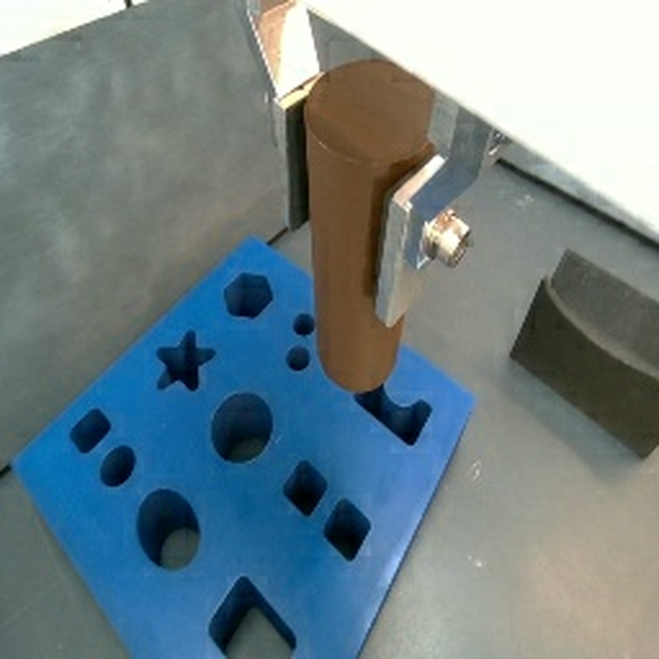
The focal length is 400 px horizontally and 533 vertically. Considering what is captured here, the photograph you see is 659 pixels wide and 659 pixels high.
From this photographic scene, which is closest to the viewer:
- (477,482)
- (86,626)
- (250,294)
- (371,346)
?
(371,346)

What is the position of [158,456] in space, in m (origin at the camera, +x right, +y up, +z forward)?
(-0.109, -0.062, 0.268)

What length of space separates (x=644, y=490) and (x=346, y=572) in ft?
0.828

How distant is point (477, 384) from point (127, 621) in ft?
0.975

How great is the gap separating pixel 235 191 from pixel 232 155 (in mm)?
28

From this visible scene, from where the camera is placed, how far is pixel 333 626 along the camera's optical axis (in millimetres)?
218

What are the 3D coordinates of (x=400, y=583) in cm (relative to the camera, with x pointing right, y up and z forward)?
(5.4, -13.0, 27.7)

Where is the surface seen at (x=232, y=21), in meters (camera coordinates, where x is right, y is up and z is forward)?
(-0.094, 0.248, 0.426)

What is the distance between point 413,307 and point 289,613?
257mm

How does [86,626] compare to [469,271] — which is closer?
[86,626]

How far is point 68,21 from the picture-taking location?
1.470 ft

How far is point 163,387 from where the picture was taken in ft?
1.003

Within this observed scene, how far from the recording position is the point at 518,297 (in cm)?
41.7

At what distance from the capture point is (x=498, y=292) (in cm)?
42.1

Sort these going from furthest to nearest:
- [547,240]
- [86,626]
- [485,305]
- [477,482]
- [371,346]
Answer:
[547,240] → [485,305] → [477,482] → [86,626] → [371,346]

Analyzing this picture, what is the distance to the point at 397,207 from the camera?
11.7cm

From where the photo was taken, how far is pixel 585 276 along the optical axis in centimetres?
39.2

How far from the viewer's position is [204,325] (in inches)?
12.88

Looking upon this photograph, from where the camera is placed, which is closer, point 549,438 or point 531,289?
point 549,438

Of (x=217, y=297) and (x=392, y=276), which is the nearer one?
(x=392, y=276)

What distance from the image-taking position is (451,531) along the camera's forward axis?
29.5cm

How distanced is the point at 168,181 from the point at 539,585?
1.309 ft

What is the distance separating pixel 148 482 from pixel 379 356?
170 mm
